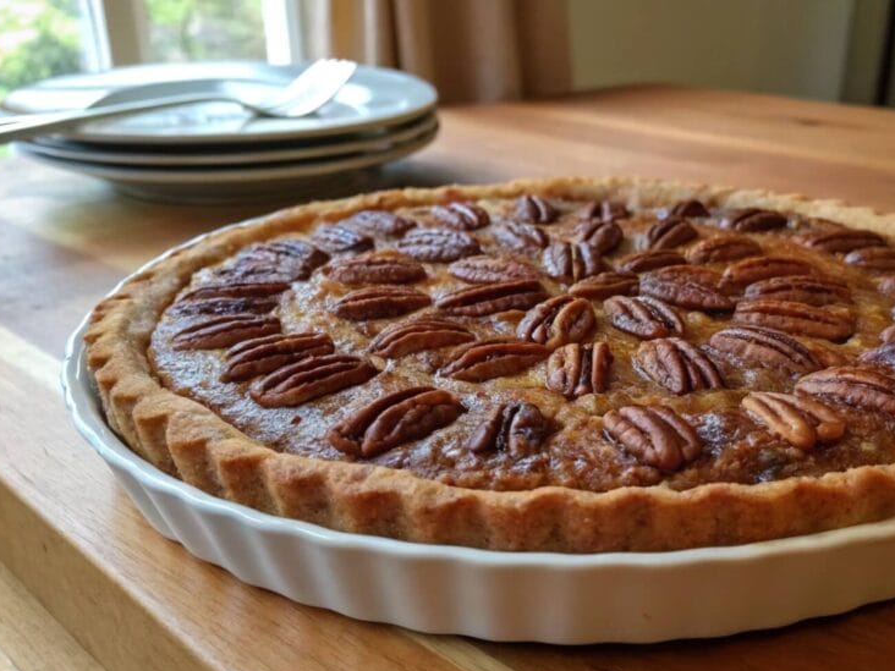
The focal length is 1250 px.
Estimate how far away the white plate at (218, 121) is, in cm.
54.9
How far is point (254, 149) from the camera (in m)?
0.502
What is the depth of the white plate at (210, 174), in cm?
52.0
